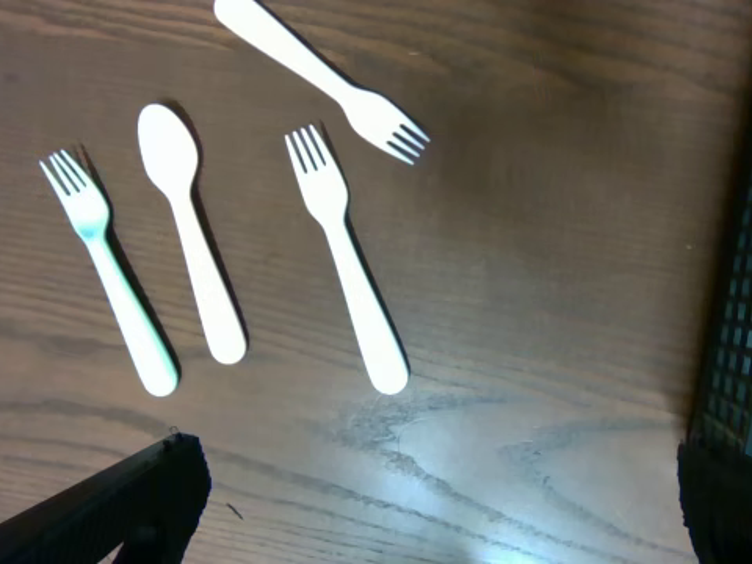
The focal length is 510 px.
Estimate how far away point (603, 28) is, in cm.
29.0
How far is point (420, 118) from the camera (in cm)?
30.0
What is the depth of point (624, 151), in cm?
28.9
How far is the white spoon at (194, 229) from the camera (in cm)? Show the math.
Physical size ~ 16.5 cm
Endpoints: (152, 104), (238, 359)
Apparent size = sqrt((238 - 152)**2 + (359 - 104)**2) = 269 px
Distance = focal length * physical size / apparent size = 510 * 16.5 / 269 = 31.3 cm
